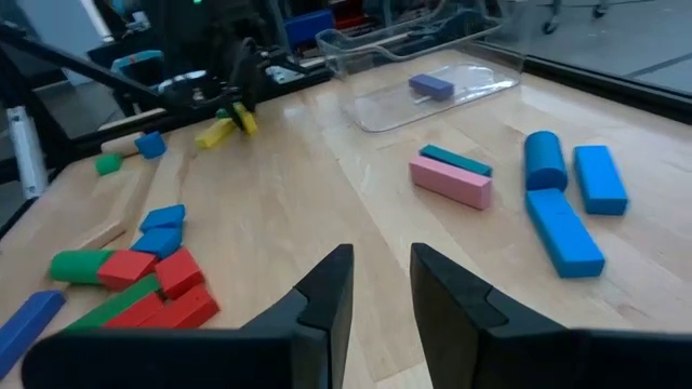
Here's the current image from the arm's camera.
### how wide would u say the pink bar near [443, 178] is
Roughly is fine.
Best guess: 3cm.

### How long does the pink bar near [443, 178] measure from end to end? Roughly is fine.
Roughly 8cm at its longest.

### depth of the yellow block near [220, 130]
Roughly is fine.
It's about 54cm away.

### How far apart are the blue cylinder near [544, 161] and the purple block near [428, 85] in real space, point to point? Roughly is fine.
20cm or so.

